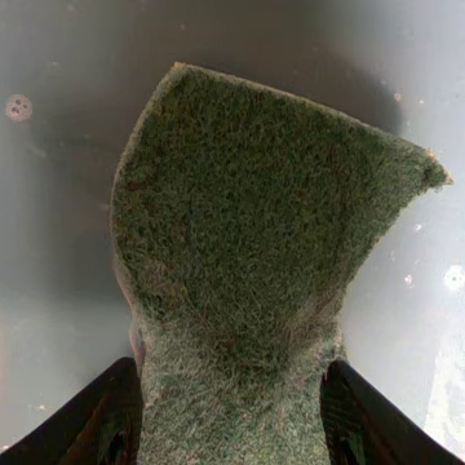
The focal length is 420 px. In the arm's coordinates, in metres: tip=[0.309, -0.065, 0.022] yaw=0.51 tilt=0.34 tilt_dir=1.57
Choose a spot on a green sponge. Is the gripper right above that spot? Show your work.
Green sponge: at (264, 186)
Going straight down, the gripper lands at: (225, 379)
Offset right in the picture ~ 0.008 m
Offset up in the picture ~ 0.043 m
Picture right, in the arm's axes = (cos(yaw), sin(yaw)) = (cos(0.51), sin(0.51)) = (0.873, 0.488)
Picture up, in the arm's axes = (-sin(yaw), cos(yaw)) = (-0.488, 0.873)
Move = offset right * picture right + offset up * picture up = 0.008 * (0.873, 0.488) + 0.043 * (-0.488, 0.873) = (-0.014, 0.041) m
New position = tip + move = (0.309, -0.065) + (-0.014, 0.041) = (0.295, -0.024) m
Length of the move = sqrt((-0.014)**2 + 0.041**2) = 0.043 m
Lined up (within 0.02 m)? 0.043 >= 0.02, so no
